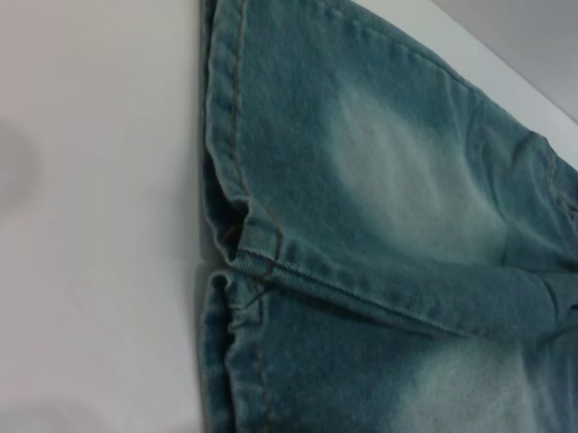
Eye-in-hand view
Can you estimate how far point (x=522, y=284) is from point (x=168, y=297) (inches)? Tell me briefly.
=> A straight line from point (x=168, y=297) to point (x=522, y=284) would be 8.8in long.
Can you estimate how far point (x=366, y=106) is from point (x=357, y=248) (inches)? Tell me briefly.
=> A straight line from point (x=357, y=248) to point (x=366, y=106) would be 3.8in long.
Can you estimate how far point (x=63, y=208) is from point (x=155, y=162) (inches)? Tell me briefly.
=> A straight line from point (x=155, y=162) to point (x=63, y=208) would be 1.6in long.
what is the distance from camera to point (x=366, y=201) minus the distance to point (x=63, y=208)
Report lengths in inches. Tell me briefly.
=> The extra depth of point (x=366, y=201) over point (x=63, y=208) is 4.4in.
